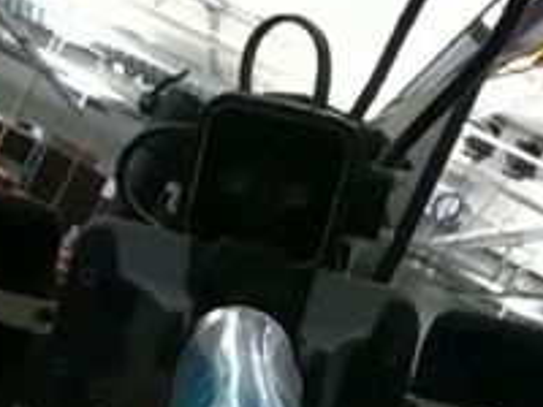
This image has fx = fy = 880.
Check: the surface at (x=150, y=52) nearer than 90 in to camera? no
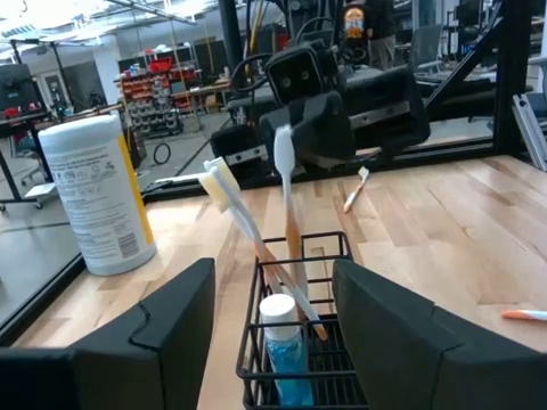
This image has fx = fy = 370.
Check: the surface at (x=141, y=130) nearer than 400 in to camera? yes
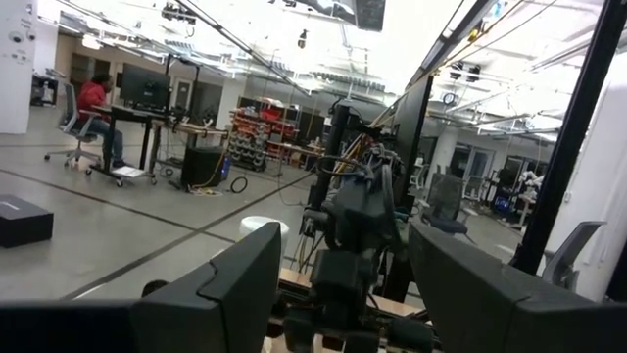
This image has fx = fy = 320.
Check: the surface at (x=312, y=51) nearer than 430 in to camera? yes
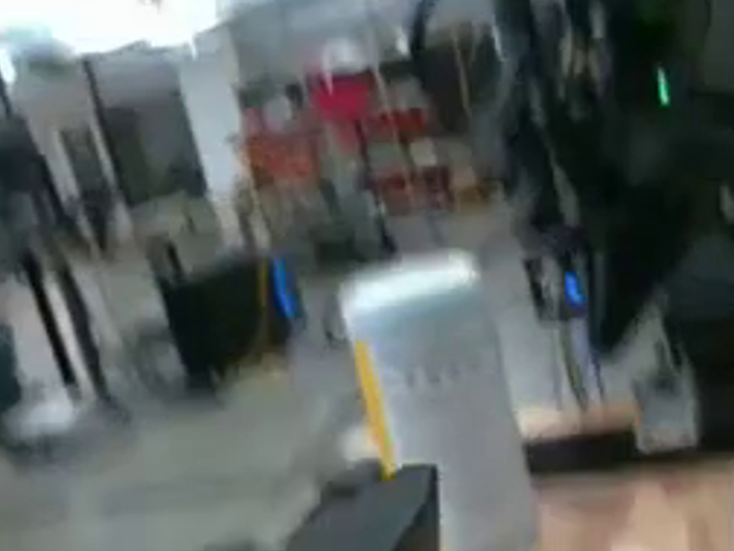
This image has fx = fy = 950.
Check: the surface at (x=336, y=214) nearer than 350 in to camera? yes
